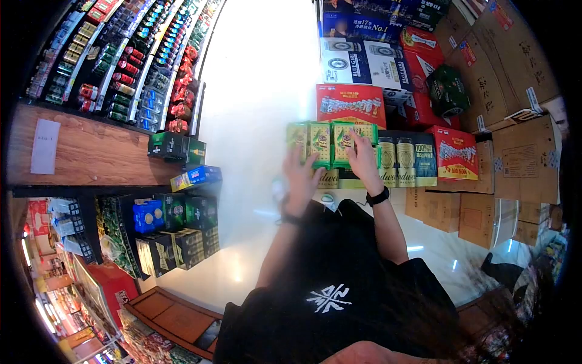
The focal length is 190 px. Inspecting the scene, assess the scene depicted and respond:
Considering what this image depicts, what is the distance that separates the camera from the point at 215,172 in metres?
1.49

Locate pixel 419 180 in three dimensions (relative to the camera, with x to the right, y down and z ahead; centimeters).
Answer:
(46.6, -0.5, 55.9)

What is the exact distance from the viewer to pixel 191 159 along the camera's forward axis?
1.46 m

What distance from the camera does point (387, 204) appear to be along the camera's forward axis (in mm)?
418

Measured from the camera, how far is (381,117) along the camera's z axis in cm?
63.5

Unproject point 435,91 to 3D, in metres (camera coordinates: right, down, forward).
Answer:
(0.617, -0.387, 0.546)

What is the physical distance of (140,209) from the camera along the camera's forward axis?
91.6cm

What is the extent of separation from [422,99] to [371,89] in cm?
25.0

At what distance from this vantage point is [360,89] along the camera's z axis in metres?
0.65

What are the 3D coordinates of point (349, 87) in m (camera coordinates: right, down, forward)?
(0.233, -0.380, 0.655)

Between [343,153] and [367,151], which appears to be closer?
[367,151]

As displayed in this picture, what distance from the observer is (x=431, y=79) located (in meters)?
0.56

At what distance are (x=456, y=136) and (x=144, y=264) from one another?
72.09 inches

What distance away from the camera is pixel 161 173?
126.0 centimetres

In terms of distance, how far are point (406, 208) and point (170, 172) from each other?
1.94 metres

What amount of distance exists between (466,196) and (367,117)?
2.365ft

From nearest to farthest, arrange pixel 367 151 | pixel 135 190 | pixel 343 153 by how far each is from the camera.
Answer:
pixel 367 151 < pixel 343 153 < pixel 135 190

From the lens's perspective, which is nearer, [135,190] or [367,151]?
[367,151]

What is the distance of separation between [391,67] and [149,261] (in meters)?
1.69

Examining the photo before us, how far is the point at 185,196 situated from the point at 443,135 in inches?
65.76

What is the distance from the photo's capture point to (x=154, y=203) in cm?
103.2

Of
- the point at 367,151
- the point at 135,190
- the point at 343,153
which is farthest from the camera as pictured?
the point at 135,190
